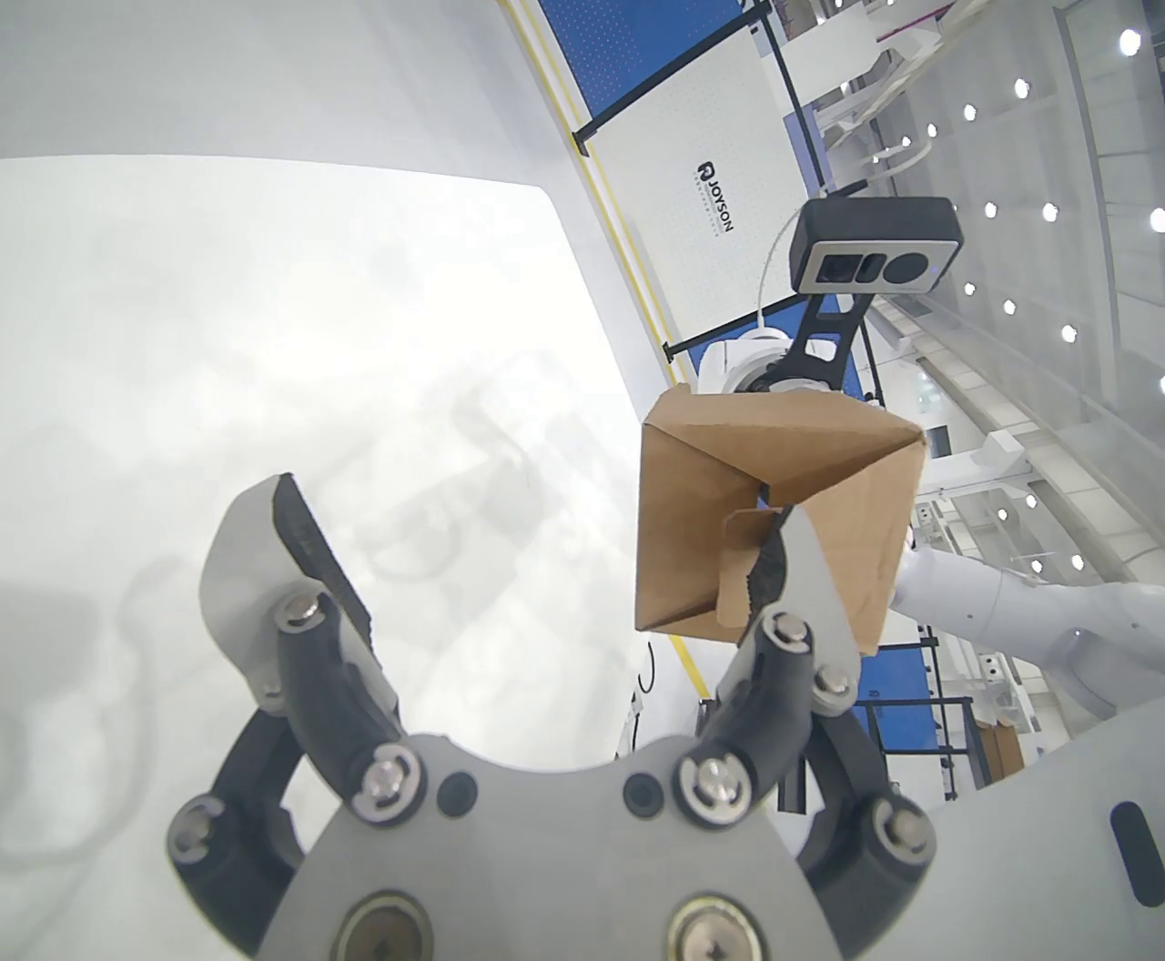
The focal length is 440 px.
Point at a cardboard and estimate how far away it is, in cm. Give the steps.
Position in the image: (835, 455)
Endpoints: (639, 506), (907, 527)
Size in the image = √((907 - 639)² + (527 - 506)²) = 269 px
True size ≈ 8.1 cm
Distance = focal length · true size / size in the image = 440 · 8.1 / 269 = 13.2 cm
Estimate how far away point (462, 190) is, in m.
0.436
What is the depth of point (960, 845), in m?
0.321
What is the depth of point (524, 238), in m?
0.524
